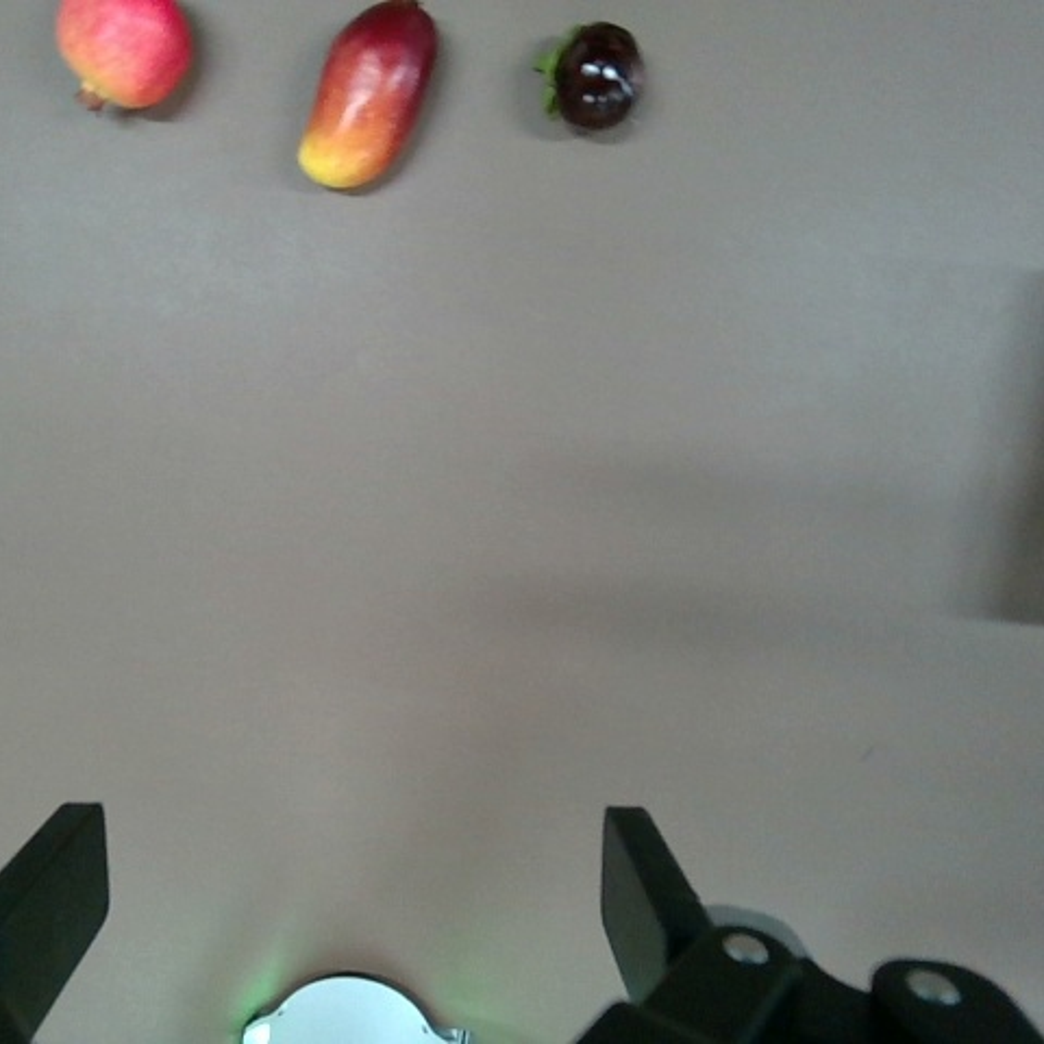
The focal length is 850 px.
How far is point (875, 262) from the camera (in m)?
0.58
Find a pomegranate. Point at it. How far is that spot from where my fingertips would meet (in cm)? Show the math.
Where the fingertips would meet: at (354, 850), depth ≈ 16.4 cm
Pomegranate: at (129, 48), depth ≈ 51.8 cm
Ahead = object depth − fingertip depth = 51.8 − 16.4 = 35.4 cm
Right of the fingertips ≈ -16.2 cm
Down from the fingertips ≈ -36.1 cm
Straight-line distance = √(ahead² + right² + down²) = √(35.4² + (-16.2)² + (-36.1)²) = 53.1 cm
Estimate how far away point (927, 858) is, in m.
0.67
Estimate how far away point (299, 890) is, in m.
0.71
